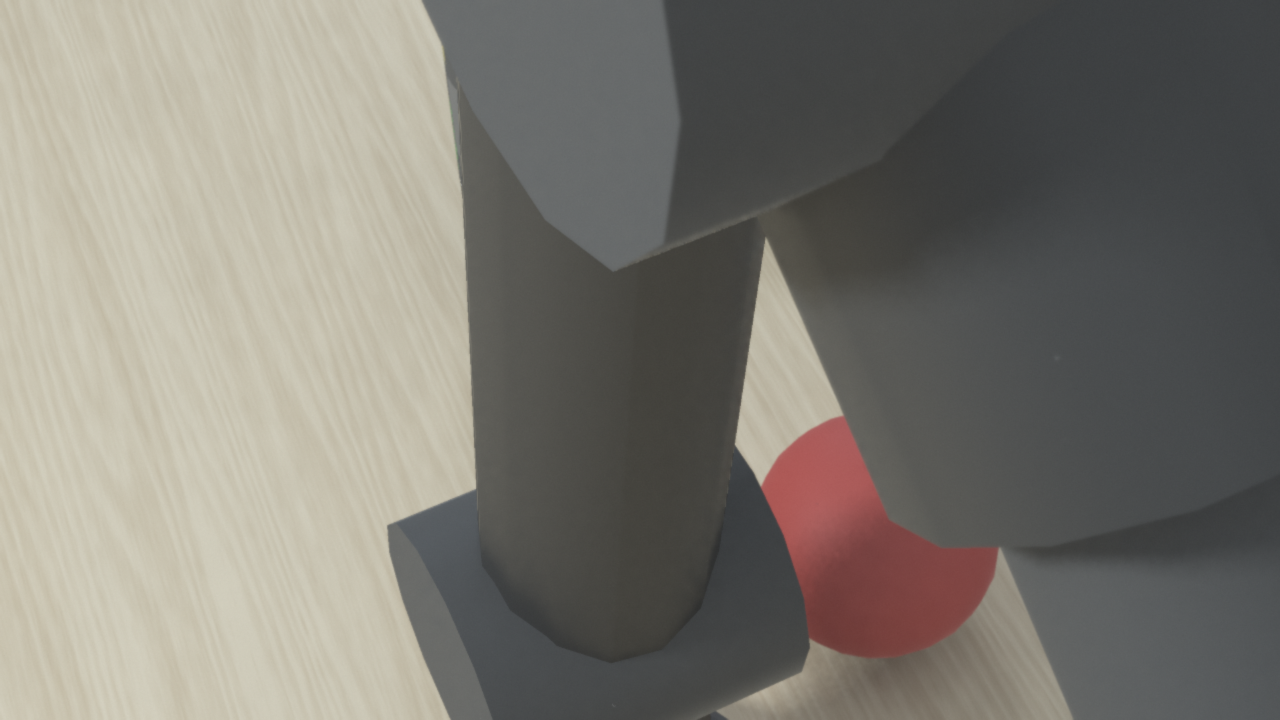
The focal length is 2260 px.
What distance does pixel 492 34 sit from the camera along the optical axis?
0.682 ft

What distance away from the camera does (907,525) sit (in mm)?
214

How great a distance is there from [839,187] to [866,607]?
1.696 feet

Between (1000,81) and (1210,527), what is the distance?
4.7 centimetres

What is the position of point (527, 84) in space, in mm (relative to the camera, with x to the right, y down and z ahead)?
(-10, -25, 203)

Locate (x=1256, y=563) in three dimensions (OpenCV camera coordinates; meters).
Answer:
(0.055, 0.018, 0.201)

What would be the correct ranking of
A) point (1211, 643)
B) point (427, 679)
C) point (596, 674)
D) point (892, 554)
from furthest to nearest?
point (427, 679) → point (892, 554) → point (596, 674) → point (1211, 643)

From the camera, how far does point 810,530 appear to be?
0.702 metres

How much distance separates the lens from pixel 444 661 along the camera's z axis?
575mm

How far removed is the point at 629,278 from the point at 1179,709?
0.687ft

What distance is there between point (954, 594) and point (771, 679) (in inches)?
5.58

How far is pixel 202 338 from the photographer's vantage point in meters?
0.847

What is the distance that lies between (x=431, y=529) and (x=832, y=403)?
0.288 m

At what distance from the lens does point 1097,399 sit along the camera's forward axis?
0.190m

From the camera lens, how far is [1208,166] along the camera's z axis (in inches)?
7.24

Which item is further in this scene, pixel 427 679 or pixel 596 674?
pixel 427 679

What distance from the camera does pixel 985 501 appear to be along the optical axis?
0.656 ft

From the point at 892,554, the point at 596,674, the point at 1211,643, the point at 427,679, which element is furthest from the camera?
the point at 427,679

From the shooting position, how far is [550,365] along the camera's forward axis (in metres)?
0.436

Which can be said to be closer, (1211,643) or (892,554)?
(1211,643)

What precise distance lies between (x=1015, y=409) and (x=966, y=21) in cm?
3.6

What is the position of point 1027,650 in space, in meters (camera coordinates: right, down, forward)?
(0.128, 0.096, 0.747)

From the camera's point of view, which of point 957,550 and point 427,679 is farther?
point 427,679
